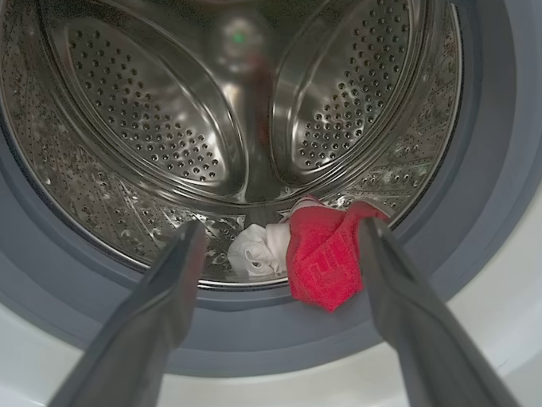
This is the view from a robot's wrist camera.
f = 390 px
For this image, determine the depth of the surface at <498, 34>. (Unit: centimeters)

17.0 centimeters

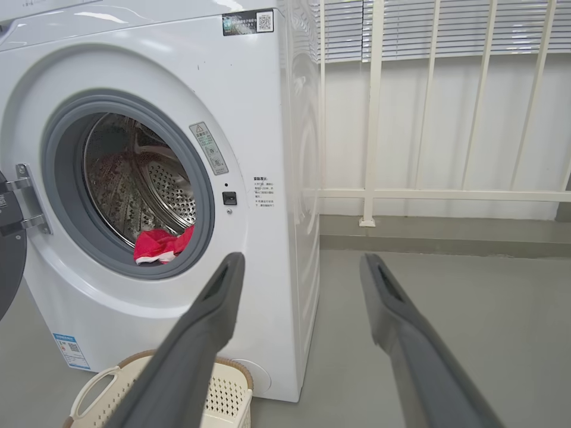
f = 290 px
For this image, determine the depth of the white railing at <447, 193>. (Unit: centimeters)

117.5 centimeters

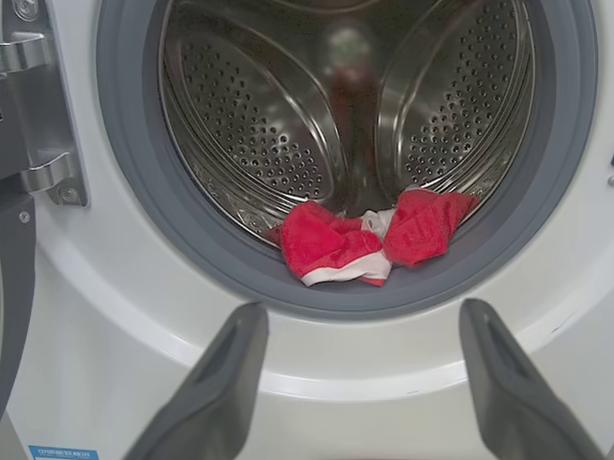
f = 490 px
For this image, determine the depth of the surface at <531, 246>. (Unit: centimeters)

36.5 centimeters

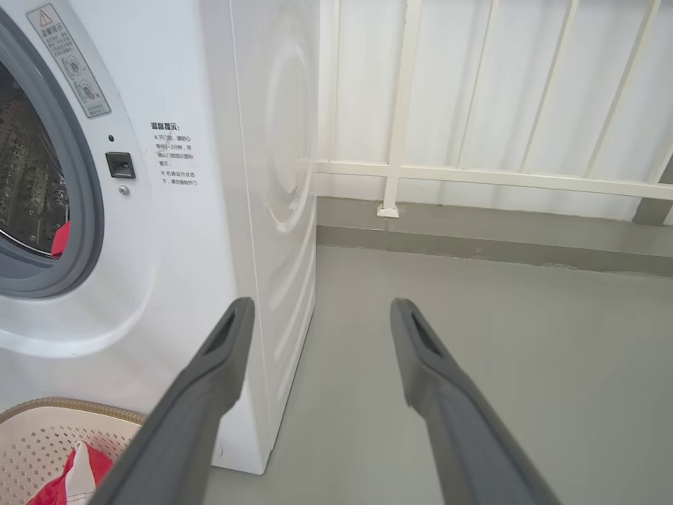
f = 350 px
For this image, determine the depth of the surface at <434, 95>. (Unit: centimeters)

102.2 centimeters

